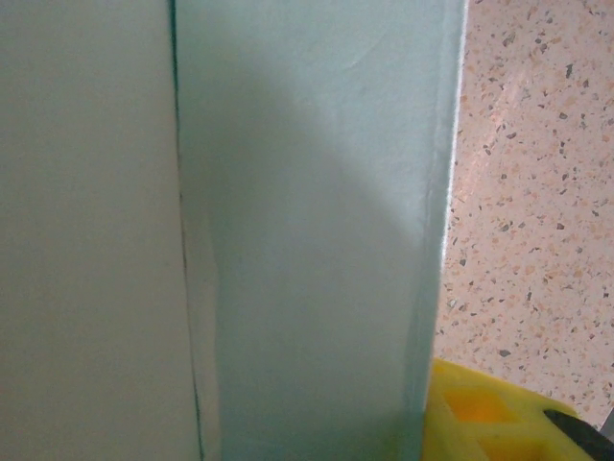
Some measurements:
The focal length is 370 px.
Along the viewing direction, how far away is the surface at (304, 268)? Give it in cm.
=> approx. 5.4 centimeters
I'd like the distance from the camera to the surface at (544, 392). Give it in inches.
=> approx. 6.9 inches
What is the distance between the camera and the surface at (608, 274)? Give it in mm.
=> approx. 165 millimeters
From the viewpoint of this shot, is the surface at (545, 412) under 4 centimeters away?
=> no
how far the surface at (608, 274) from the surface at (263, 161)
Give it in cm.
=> approx. 18.4 centimeters
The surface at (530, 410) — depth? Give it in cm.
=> approx. 6.1 centimeters
